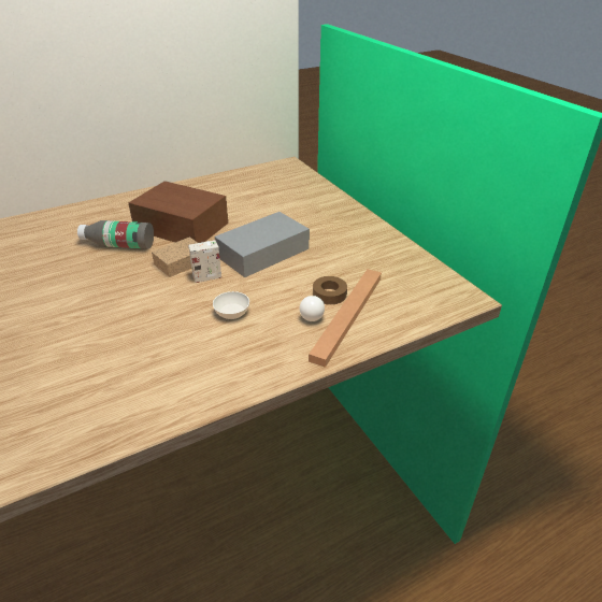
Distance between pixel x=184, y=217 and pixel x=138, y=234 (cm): 9.7 centimetres
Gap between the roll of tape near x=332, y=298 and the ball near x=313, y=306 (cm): 2.4 centimetres
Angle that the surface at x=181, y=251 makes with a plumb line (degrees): 90 deg
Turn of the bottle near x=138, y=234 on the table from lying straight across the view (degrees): 6 deg
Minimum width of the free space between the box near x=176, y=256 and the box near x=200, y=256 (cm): 2.3 centimetres
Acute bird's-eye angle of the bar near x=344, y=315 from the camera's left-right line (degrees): 64 deg
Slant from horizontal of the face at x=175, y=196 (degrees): 0 deg
